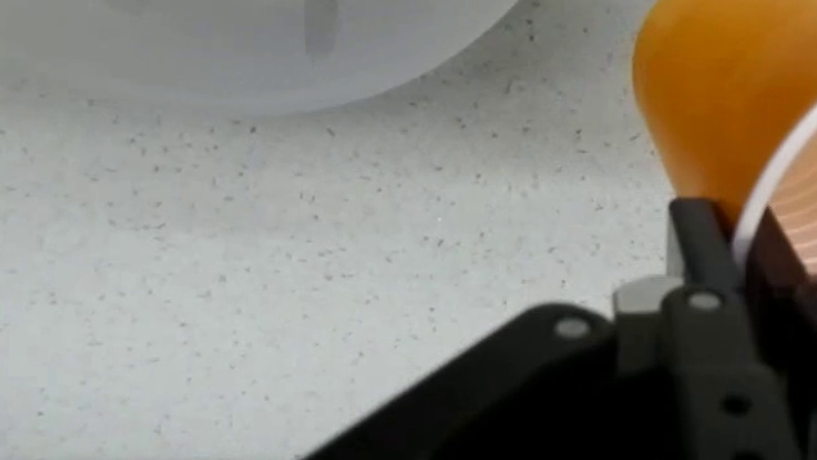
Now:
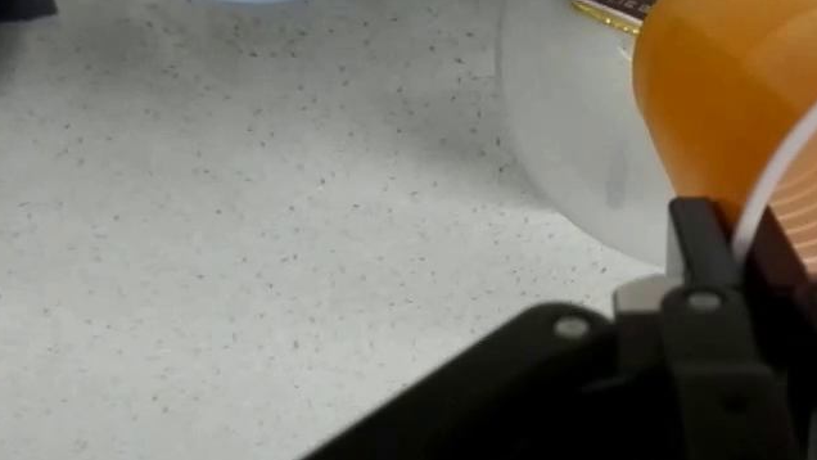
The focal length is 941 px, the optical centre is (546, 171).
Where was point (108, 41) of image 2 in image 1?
out of view
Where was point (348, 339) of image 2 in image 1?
out of view
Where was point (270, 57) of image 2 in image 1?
out of view
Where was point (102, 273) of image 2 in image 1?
out of view
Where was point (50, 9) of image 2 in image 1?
out of view
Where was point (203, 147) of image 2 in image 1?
out of view
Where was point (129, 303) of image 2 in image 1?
out of view
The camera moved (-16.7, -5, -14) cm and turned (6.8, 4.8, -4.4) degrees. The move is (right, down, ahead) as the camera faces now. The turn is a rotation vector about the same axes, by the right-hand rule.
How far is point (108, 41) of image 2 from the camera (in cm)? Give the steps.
Match in image 1: out of view, so can't triangulate
Depth ≈ 40.9 cm
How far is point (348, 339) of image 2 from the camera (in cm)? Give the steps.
Match in image 1: out of view, so can't triangulate
Depth ≈ 49.7 cm
